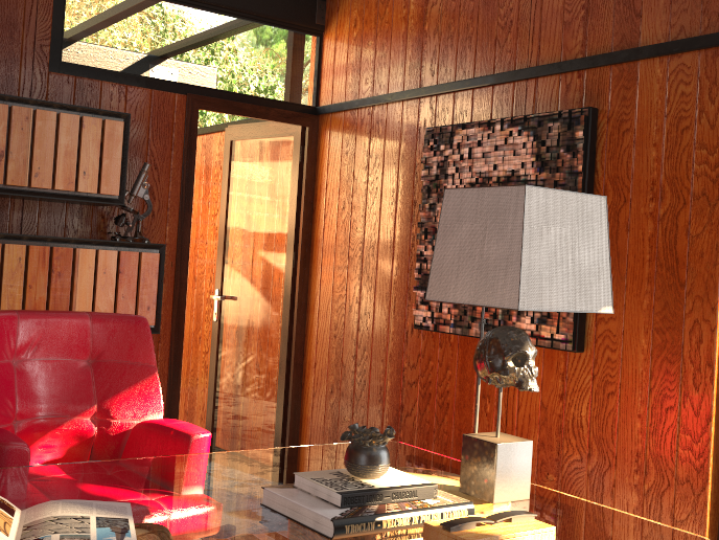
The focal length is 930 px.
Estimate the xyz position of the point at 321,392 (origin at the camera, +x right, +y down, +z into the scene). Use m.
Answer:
(-0.19, 0.61, 4.66)

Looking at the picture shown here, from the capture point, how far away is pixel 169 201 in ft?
14.3

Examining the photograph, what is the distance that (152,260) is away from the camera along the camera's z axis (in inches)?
156

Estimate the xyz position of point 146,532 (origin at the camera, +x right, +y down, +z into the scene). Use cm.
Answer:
(-41, 50, 178)

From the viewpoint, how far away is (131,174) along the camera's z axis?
4.23 metres

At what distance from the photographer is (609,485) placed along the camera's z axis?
320 centimetres

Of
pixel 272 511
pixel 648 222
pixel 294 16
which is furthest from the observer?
pixel 294 16

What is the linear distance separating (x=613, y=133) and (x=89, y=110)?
2093 mm

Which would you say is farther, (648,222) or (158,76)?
(158,76)

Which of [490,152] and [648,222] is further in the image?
[490,152]

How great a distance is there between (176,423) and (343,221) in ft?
6.43

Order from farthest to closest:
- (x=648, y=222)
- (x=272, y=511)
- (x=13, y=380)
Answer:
(x=648, y=222) → (x=13, y=380) → (x=272, y=511)

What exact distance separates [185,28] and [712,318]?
9.04 ft

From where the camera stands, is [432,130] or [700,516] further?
[432,130]

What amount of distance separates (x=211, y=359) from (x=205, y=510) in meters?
3.36

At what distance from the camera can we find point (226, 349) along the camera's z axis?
17.1 ft

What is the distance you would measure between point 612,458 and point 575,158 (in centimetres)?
105

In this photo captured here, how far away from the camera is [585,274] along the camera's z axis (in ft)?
7.00

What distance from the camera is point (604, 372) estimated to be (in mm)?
3236

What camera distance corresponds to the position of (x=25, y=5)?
3924 millimetres

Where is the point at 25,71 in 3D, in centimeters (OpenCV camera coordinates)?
(-143, -85, 393)

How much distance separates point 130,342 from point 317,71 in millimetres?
2237

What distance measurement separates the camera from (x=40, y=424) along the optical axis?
2947 mm
